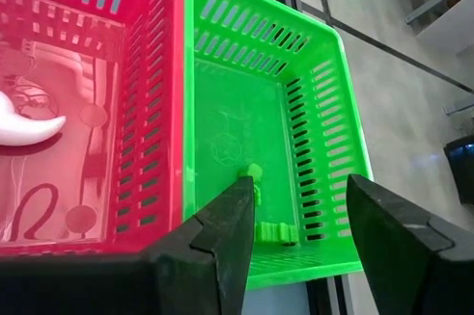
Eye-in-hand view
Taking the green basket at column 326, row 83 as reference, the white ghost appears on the left side in the photo.
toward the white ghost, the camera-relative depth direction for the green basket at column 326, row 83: closer
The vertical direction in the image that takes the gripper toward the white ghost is up.
